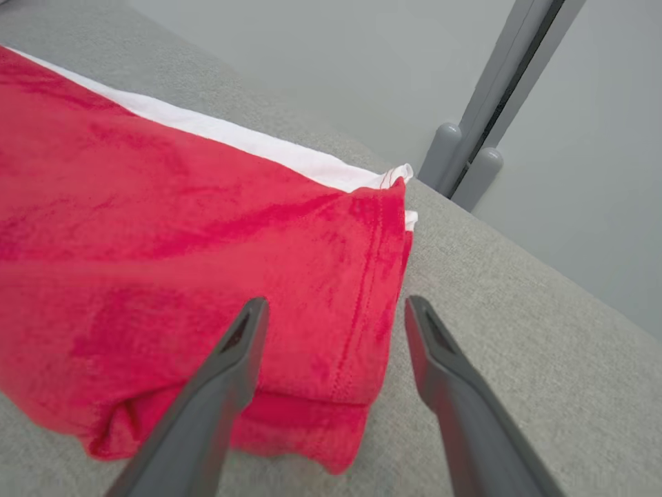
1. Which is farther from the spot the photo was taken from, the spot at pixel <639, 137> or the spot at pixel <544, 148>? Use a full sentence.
Given the spot at pixel <639, 137> and the spot at pixel <544, 148>, the farther one from the lens is the spot at pixel <544, 148>.
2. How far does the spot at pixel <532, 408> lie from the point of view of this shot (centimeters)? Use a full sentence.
Relative to the camera, the spot at pixel <532, 408> sits at a depth of 18 cm.
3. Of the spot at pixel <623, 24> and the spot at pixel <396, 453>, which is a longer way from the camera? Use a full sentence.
Comparing the spot at pixel <396, 453> and the spot at pixel <623, 24>, the more distant object is the spot at pixel <623, 24>.
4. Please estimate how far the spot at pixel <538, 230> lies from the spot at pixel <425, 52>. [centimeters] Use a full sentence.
The distance of the spot at pixel <538, 230> from the spot at pixel <425, 52> is about 29 cm.
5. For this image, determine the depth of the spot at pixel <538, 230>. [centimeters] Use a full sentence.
The camera sees the spot at pixel <538, 230> at a depth of 49 cm.
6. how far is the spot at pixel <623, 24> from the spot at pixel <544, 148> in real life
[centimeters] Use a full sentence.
The vector from the spot at pixel <544, 148> to the spot at pixel <623, 24> has a length of 14 cm.
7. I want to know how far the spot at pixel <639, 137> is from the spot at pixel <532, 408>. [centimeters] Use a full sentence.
The 3D distance between the spot at pixel <639, 137> and the spot at pixel <532, 408> comes to 35 cm.
